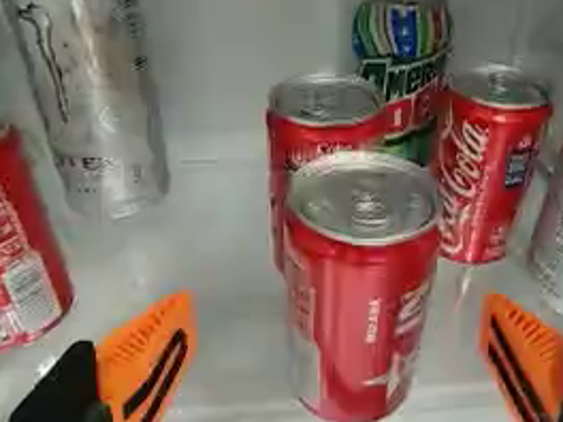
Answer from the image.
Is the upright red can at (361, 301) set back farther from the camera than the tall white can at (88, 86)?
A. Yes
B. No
B
